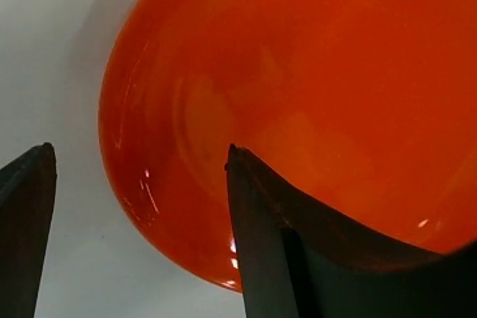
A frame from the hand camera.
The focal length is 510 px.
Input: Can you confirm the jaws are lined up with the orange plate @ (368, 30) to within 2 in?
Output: no
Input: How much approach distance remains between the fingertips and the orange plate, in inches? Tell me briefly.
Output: 1.3 in.
